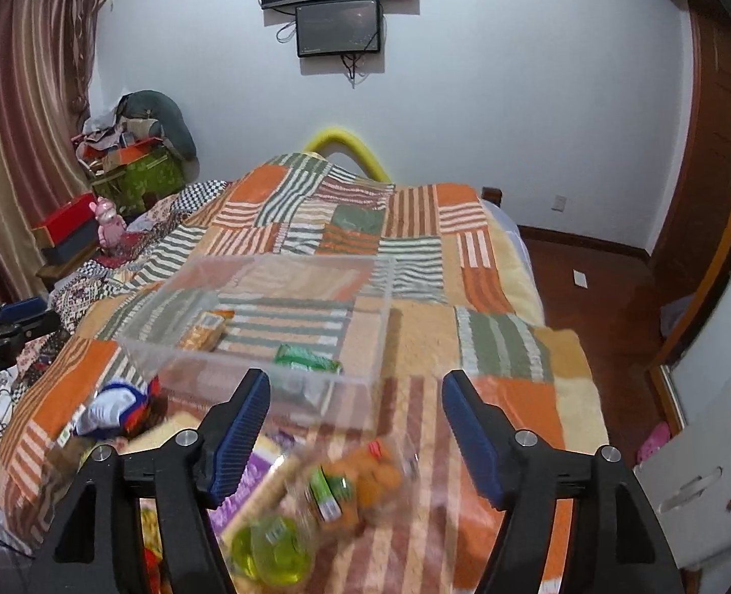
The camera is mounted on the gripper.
Q: Looking at this photo, what's the depth of point [289, 563]?
A: Looks like 0.133 metres.
Q: Of point [130, 374] and point [603, 164], which lies nearer to the camera?
A: Point [130, 374] is nearer.
Q: closest to cam between point [247, 175] and point [169, 135]?
A: Point [247, 175] is nearer.
Q: Distance of point [318, 366] from the lens?
A: Point [318, 366] sits about 0.270 metres away.
Q: How far does point [485, 189] lie from the point of view of this shot?
A: 0.945 metres or so.
Q: Report the point-to-point distance between point [318, 366] and point [169, 135].
A: Roughly 1.807 metres in a straight line.
